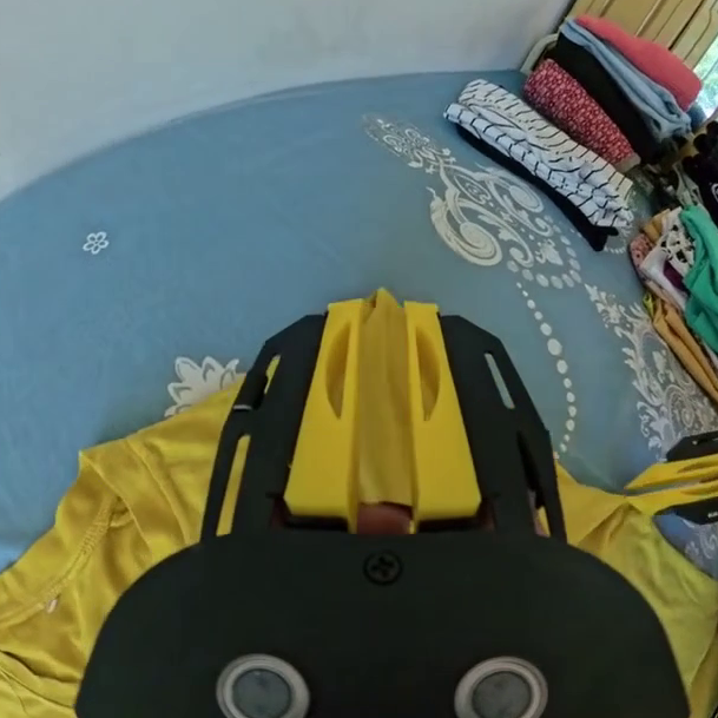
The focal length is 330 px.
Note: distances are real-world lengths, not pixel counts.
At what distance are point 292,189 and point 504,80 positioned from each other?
3.045ft

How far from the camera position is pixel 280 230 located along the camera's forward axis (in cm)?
29.2

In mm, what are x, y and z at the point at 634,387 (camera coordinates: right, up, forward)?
(361, -49, 343)

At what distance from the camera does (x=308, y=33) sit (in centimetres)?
33.6

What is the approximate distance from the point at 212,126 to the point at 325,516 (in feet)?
1.457

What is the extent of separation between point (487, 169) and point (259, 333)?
44.2cm

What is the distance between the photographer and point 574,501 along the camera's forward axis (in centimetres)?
23.2

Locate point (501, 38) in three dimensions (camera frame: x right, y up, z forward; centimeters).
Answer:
(40.5, 92.6, 60.7)

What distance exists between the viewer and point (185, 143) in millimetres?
303

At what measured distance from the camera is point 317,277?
11.15 inches

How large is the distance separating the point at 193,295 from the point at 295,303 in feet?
0.275

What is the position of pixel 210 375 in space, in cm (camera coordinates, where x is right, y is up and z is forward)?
(-10.7, -1.4, 22.8)

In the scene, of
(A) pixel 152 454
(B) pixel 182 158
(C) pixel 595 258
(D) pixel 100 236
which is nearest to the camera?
(A) pixel 152 454

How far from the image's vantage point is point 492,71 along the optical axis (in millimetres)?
727

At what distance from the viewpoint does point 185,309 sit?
0.239 m

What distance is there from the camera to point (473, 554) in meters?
0.051

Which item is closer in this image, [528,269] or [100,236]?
[100,236]

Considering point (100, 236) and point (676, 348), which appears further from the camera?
point (676, 348)

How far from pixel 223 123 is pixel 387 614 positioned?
475 mm

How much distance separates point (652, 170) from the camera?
0.747 metres

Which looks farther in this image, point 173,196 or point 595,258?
point 595,258

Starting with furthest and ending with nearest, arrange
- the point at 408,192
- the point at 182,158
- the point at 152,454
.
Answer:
the point at 408,192 → the point at 182,158 → the point at 152,454
